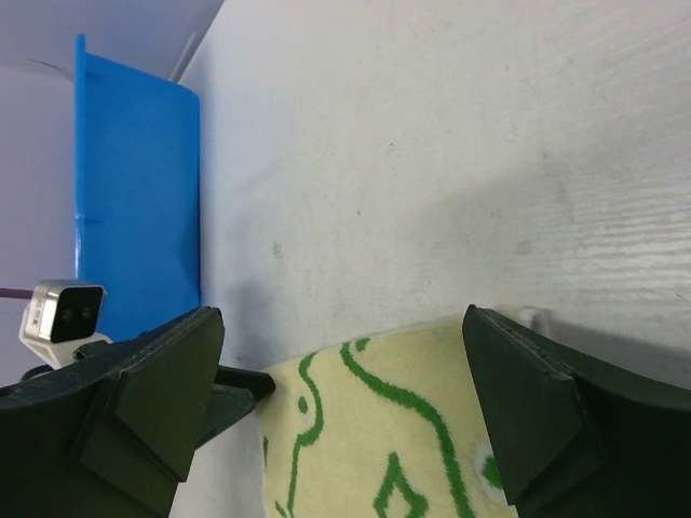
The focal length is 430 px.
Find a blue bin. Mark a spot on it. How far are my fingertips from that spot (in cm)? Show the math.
Where the fingertips would meet: at (334, 311), depth ≈ 14.9 cm
Blue bin: at (135, 119), depth ≈ 45.7 cm
Forward = object depth − fingertip depth = 45.7 − 14.9 = 30.8 cm
Right of the fingertips ≈ -22.2 cm
Down from the fingertips ≈ -16.9 cm
Distance = √(forward² + right² + down²) = √(30.8² + (-22.2)² + (-16.9)²) = 41.6 cm
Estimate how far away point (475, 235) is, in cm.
15.9
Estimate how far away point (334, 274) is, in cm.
24.6
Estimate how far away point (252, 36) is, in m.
0.37
